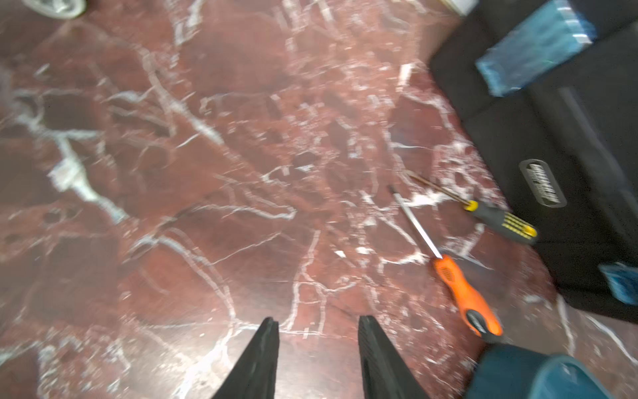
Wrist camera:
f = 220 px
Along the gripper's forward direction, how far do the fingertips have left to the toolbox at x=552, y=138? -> 17.2 cm
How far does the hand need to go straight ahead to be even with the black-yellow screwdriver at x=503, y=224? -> 17.3 cm
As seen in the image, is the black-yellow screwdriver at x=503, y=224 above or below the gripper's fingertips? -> Above
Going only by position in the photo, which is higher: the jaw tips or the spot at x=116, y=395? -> The jaw tips
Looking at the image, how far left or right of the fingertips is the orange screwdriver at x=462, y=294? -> Right 16.0 cm
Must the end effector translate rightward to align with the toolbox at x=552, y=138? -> Yes
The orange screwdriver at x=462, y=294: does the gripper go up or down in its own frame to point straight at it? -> Down
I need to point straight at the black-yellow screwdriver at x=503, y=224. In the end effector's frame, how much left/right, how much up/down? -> Right 23.3 cm, down 6.6 cm
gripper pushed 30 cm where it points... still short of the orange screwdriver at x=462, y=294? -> No
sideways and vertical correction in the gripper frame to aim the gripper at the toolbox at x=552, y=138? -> Right 24.5 cm, up 3.5 cm
